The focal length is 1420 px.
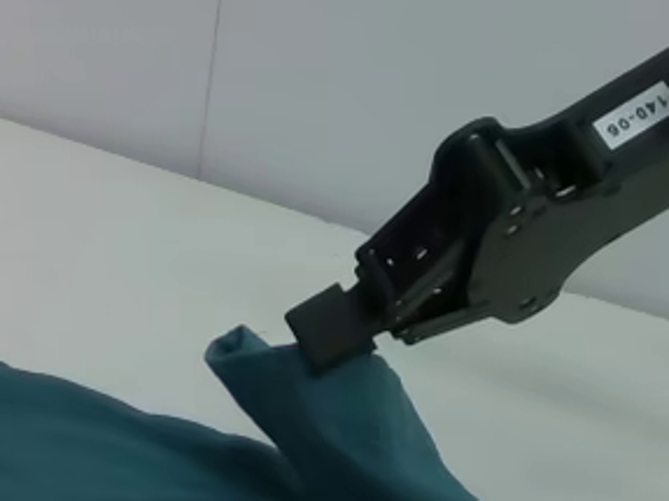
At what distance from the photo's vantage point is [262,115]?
3.106ft

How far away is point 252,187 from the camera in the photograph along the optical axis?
0.961 metres

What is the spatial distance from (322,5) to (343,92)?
0.055 meters

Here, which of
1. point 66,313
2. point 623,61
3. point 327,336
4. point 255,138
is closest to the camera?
point 327,336

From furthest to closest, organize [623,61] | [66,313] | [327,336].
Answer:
1. [623,61]
2. [66,313]
3. [327,336]

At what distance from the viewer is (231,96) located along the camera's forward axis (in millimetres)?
956

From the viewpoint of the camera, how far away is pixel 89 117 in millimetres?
1013

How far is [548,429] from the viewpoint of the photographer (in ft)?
2.073

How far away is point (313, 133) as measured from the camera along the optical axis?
931 mm

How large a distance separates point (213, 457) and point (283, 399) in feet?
0.236

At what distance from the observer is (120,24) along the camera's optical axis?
986mm

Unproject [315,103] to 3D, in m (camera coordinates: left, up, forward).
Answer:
(0.012, 0.095, 0.926)

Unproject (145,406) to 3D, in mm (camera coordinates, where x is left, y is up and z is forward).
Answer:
(77, -64, 578)

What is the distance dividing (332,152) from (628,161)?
1.687 ft

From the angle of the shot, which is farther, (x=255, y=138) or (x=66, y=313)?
(x=255, y=138)

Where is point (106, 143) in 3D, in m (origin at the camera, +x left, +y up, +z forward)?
(0.162, 0.076, 1.010)

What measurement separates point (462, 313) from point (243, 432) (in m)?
0.143

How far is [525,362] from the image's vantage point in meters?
0.716

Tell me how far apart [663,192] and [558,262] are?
3.9cm

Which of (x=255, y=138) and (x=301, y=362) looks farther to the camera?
(x=255, y=138)

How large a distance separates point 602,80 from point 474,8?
9.0 cm

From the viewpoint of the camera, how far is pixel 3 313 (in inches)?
25.83

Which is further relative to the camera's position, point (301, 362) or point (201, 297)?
point (201, 297)
